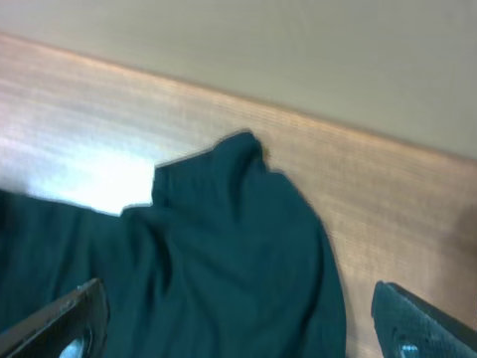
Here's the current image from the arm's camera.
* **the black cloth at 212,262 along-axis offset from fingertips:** 20.6 cm.
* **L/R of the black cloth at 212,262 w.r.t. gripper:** Left.
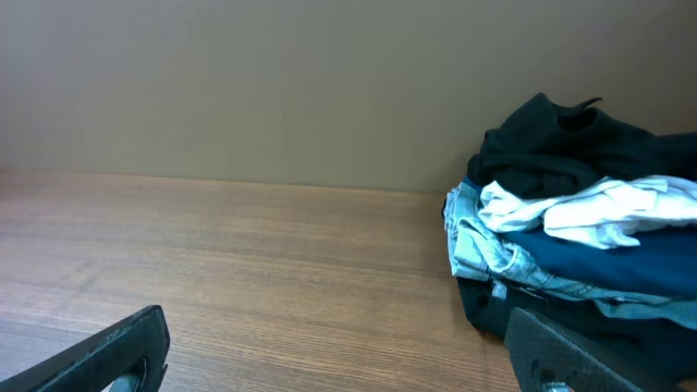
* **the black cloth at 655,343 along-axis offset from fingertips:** 14.9 cm.
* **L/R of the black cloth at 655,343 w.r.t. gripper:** Right.
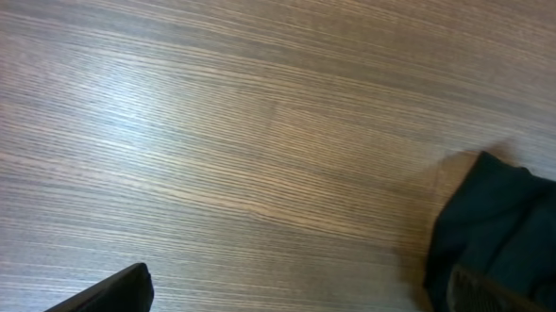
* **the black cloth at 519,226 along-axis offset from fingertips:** 15.9 cm.
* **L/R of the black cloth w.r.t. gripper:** Right.
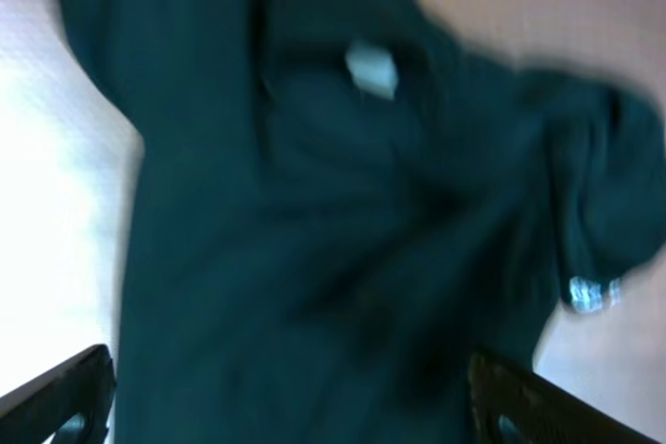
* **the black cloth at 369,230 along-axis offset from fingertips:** 18.6 cm.
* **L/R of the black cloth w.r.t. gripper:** Right.
